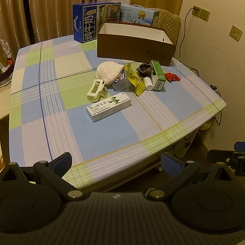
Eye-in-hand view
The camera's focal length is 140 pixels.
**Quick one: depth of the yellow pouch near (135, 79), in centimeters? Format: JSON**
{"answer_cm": 44.5}

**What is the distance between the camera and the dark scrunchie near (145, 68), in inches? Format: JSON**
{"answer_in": 18.5}

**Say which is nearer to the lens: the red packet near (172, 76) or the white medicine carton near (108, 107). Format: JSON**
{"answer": "white medicine carton"}

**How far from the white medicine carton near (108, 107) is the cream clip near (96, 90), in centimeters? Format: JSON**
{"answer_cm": 9.0}

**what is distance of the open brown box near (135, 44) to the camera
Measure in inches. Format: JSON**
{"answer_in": 20.7}

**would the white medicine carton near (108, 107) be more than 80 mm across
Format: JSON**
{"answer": false}

